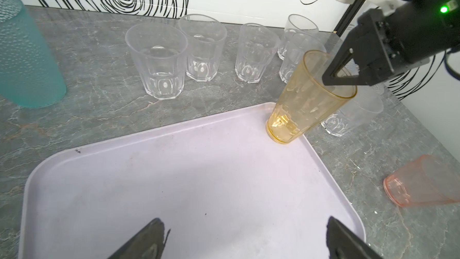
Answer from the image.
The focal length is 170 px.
- From the wrist camera's point of view, how high or low is the tall blue tumbler at pixel (39, 84) relative to the gripper's aim? Use a full sentence.
- In the gripper's frame, the tall blue tumbler at pixel (39, 84) sits relative to its pointing line, up or down, at 32 mm up.
- The tall blue tumbler at pixel (39, 84) is to the right of the end effector, true?
- no
- How much does the wrist need to advance for the fingertips to be even with the tray at pixel (246, 195)? Use a full sentence.
- The tray at pixel (246, 195) lies ahead of the gripper tips, along the gripper axis, by 125 mm.
- Sighting down the gripper, is the tray at pixel (246, 195) within 50 mm of that line?
- no
- Would the gripper still be short of the tall blue tumbler at pixel (39, 84) after advancing 400 mm in the direction it points?
- no
